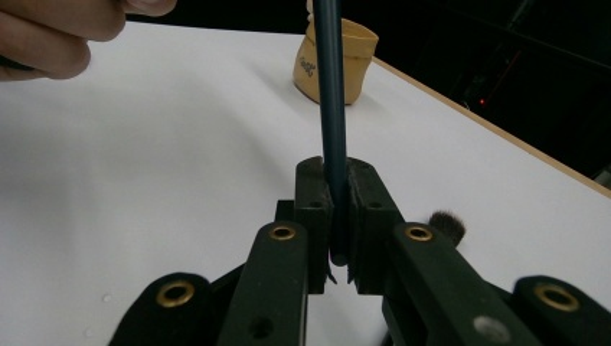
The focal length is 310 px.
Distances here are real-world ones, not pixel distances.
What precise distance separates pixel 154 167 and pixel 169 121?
0.060 m

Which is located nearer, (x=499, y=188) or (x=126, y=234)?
(x=126, y=234)

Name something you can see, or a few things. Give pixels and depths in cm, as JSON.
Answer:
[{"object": "dark slim handle", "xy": [332, 94], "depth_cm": 8.0}]

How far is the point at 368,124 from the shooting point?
0.331m

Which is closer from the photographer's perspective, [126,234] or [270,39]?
[126,234]

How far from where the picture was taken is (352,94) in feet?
1.138

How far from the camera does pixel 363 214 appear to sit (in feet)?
0.252

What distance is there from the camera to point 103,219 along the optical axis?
16.4 cm

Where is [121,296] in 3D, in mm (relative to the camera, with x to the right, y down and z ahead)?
(-80, 54, 136)

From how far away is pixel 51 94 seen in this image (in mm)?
241

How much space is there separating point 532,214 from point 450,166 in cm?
7.7

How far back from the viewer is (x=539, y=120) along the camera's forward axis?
4.823 feet

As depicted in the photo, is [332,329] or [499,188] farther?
[499,188]

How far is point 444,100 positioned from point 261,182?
425 millimetres

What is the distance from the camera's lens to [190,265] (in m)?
0.155

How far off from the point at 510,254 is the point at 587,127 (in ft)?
5.508

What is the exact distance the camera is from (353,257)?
0.270 ft

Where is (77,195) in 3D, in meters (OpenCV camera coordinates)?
(-0.126, 0.012, 0.172)
